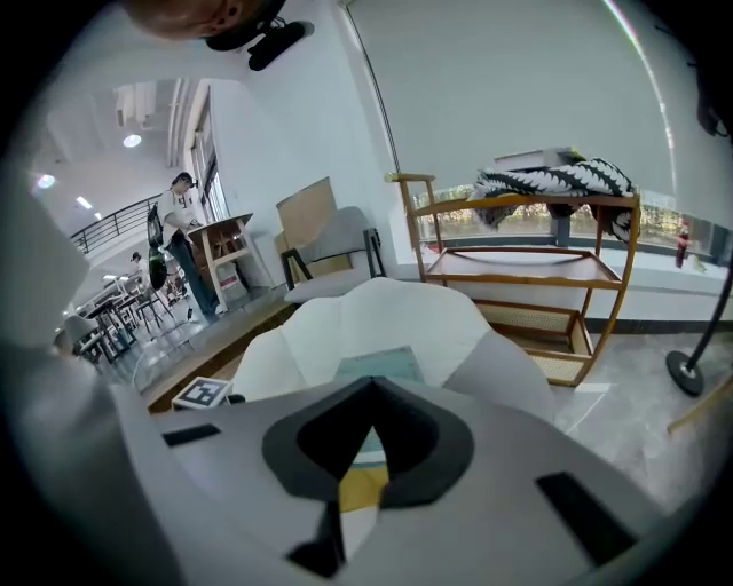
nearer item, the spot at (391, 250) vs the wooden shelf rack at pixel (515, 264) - the wooden shelf rack at pixel (515, 264)
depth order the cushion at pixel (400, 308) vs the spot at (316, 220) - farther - the spot at (316, 220)
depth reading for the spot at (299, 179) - 111.6 centimetres
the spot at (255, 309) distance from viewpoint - 142.5 centimetres
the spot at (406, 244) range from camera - 111.2 centimetres
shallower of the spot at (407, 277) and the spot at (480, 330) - the spot at (480, 330)
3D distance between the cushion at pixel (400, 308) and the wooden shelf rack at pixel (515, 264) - 47.6 centimetres
